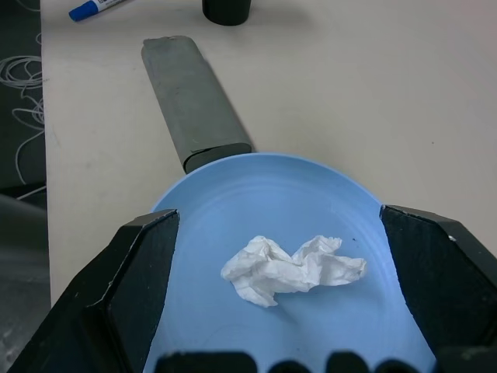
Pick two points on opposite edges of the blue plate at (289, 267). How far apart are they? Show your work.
True span ≈ 13.6 cm
Edges: (289, 358), (290, 156)
Apparent span = √((290 - 289)² + (358 - 156)²) = 202 px
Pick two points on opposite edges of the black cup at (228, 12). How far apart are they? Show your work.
True span ≈ 5.3 cm
Edges: (203, 12), (248, 12)
Apparent span = 248 - 203 = 45 px
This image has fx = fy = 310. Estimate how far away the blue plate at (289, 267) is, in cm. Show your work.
Distance = focal length · true span / apparent span = 310 · 13.6 / 202 = 20.9 cm
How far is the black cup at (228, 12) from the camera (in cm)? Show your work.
Distance = focal length · true span / apparent span = 310 · 5.3 / 45 = 36.5 cm
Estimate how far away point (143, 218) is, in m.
0.09
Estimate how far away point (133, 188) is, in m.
0.23
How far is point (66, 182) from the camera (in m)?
0.22
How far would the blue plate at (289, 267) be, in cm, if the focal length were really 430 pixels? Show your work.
Distance = focal length · true span / apparent span = 430 · 13.6 / 202 = 29.0 cm
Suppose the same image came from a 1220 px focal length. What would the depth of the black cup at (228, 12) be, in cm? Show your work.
Distance = focal length · true span / apparent span = 1220 · 5.3 / 45 = 143.7 cm
